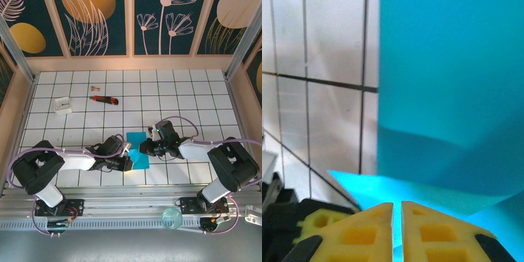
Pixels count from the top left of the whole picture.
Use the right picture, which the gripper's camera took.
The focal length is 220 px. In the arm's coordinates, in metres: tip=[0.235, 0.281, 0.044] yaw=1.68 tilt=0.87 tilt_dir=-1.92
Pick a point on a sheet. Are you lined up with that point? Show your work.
Sheet: at (463, 82)
Going straight down, the gripper lands at: (441, 191)
Offset right in the picture ~ 0.011 m
Offset up in the picture ~ 0.056 m
Picture right, in the arm's axes = (cos(yaw), sin(yaw)) = (cos(1.68), sin(1.68)) = (-0.109, 0.994)
Picture up, in the arm's axes = (-sin(yaw), cos(yaw)) = (-0.994, -0.109)
Move = offset right * picture right + offset up * picture up = 0.011 * (-0.109, 0.994) + 0.056 * (-0.994, -0.109) = (-0.057, 0.005) m
New position = tip + move = (0.235, 0.281) + (-0.057, 0.005) = (0.178, 0.286) m
Distance to move = sqrt((-0.057)**2 + 0.005**2) = 0.057 m
Lined up (within 0.02 m)? 0.057 >= 0.02, so no
